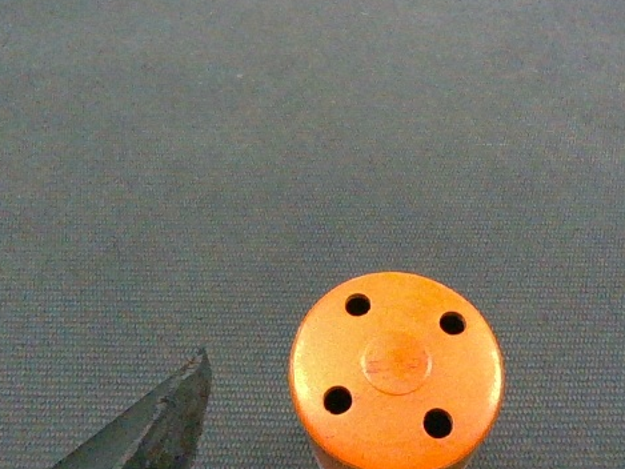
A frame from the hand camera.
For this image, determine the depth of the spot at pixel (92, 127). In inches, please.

Approx. 11.7 in

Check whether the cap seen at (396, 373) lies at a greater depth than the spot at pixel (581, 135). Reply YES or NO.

NO

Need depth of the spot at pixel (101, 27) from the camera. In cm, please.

Approx. 36.5 cm

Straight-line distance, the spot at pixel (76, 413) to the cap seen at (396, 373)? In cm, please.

Approx. 13.8 cm

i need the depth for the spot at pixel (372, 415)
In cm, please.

Approx. 10.1 cm

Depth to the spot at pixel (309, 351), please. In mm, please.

Approx. 111 mm

